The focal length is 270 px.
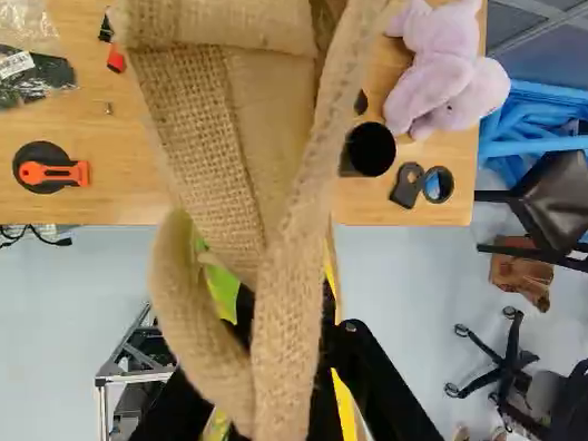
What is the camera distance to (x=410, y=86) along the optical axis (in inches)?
20.30

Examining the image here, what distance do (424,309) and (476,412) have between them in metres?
0.860

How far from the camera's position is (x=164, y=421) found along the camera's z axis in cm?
8.8

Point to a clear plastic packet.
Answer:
(29, 75)

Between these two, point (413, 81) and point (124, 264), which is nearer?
point (413, 81)

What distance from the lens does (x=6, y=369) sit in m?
1.038

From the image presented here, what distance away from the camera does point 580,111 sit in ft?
4.771

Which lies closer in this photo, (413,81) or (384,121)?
(413,81)

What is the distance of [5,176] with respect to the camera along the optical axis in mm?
434

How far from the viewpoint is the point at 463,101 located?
1.575ft

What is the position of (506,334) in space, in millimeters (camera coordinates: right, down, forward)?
(1340, 725, 1751)

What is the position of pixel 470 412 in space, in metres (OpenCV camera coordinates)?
(1.111, 1.216, 1.740)

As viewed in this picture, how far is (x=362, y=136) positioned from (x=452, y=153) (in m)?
0.333

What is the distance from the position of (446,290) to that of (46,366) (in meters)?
1.999

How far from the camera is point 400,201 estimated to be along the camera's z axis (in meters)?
0.631

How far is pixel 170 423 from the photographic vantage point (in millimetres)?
88

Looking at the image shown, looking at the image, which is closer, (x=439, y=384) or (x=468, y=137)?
(x=468, y=137)

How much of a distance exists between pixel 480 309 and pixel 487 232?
1.541 feet
